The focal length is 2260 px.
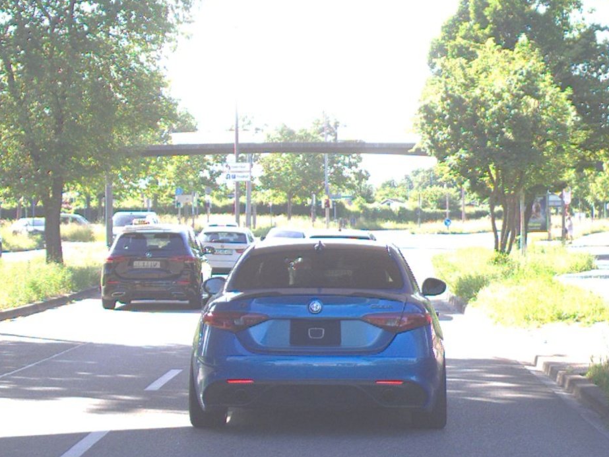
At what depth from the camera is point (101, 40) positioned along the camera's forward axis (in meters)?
52.5

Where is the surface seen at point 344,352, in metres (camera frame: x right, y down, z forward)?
(0.27, 0.84, 15.40)

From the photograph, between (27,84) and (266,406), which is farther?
(27,84)

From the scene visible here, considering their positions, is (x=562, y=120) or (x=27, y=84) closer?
(x=27, y=84)

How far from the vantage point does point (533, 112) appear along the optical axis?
61598 mm

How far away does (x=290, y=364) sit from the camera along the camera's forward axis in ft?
50.3

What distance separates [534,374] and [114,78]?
101 ft

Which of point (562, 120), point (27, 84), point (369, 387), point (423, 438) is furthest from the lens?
point (562, 120)

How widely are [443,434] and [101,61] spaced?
122 feet

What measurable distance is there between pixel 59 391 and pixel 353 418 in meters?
5.17

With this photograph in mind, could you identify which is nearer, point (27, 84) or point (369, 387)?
point (369, 387)

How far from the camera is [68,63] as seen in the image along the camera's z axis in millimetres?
52067

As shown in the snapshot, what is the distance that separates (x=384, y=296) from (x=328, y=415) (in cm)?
91

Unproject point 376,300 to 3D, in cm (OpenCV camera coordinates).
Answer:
(49, 49, 1549)

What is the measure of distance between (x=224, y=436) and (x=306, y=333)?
1292 mm

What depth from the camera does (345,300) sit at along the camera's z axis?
50.7ft

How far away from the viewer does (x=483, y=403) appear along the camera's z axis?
19.2 metres

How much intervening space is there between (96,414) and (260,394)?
310 cm

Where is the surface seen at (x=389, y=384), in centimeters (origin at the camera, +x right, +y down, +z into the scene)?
(58, 105, 1529)

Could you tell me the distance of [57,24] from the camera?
52.0m

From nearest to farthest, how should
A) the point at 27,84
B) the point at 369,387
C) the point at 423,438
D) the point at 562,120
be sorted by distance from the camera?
the point at 369,387 < the point at 423,438 < the point at 27,84 < the point at 562,120

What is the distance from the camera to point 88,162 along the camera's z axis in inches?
2149

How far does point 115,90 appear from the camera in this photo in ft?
176
